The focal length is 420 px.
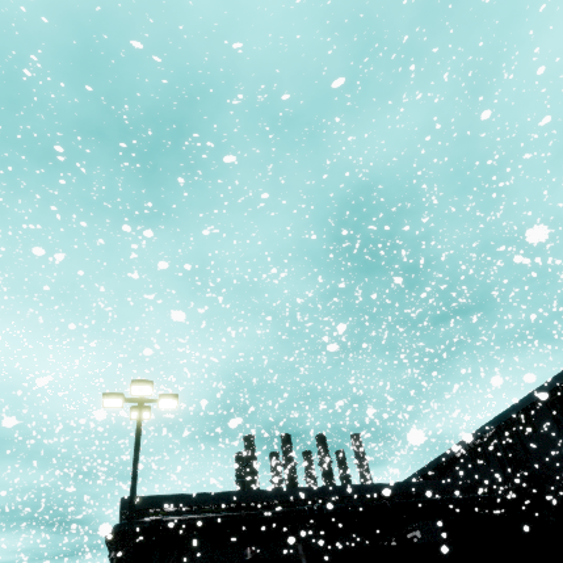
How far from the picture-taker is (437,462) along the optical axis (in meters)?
41.5

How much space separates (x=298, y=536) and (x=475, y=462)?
72.2ft

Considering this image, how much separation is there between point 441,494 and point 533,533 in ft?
70.3

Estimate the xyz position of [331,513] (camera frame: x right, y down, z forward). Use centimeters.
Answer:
(321, 1504, 2565)

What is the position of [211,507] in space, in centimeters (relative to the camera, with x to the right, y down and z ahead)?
(-438, 1430, 2530)

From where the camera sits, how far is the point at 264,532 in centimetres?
2535

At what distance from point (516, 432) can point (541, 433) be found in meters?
2.34

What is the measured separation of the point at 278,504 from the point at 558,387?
22.5m

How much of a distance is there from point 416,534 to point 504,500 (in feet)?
45.8

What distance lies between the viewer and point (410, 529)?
828 inches

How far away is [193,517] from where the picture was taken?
23514mm

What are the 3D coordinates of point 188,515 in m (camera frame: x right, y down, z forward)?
(-5.51, 13.89, 23.75)

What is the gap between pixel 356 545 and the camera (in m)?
25.7

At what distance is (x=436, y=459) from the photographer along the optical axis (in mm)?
41754

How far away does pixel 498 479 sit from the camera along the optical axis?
103 feet

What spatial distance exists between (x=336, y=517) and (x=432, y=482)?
870 cm

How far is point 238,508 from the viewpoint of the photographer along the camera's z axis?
85.1 feet

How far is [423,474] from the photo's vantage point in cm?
4343
